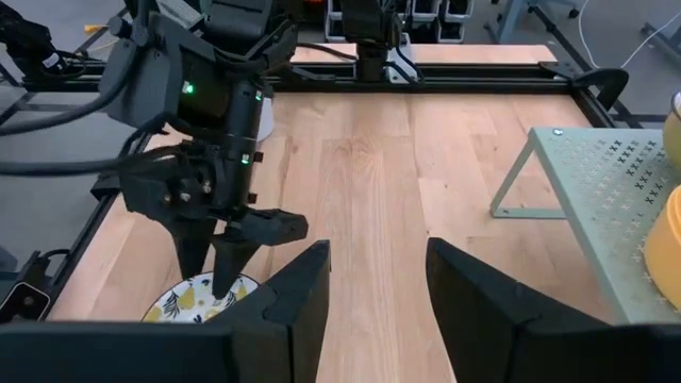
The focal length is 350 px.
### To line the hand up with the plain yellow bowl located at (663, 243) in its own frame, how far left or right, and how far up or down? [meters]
0.198 m to the right, 0.052 m down.

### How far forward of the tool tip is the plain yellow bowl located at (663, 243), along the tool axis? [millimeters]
100 mm.

